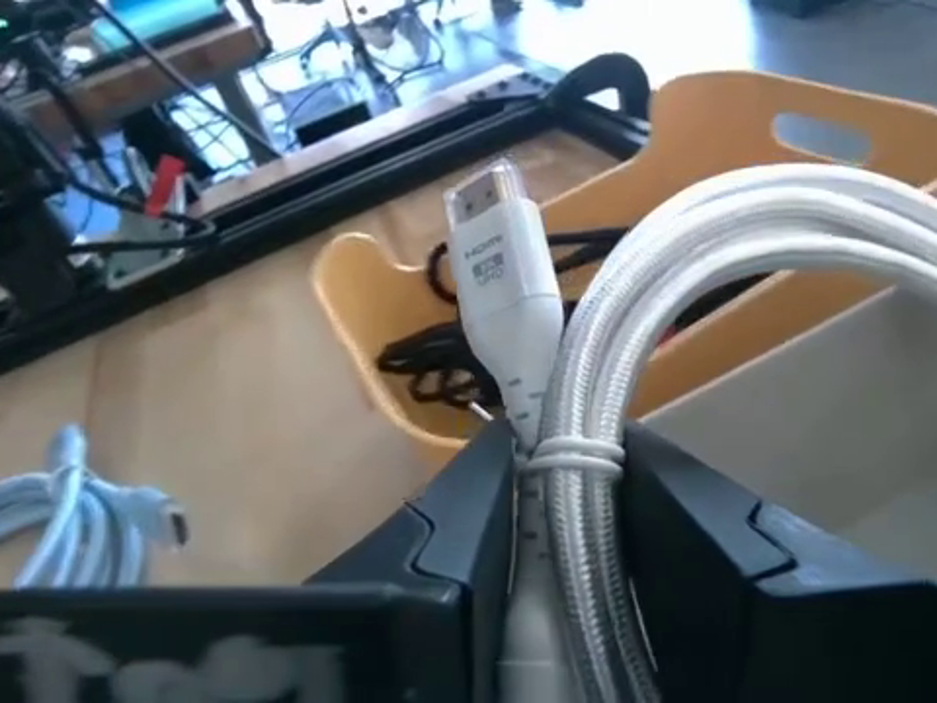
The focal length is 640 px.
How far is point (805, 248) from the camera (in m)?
0.115
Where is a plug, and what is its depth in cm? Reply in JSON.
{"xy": [488, 247], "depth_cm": 11.8}
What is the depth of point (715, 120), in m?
0.289
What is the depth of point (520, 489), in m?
0.096
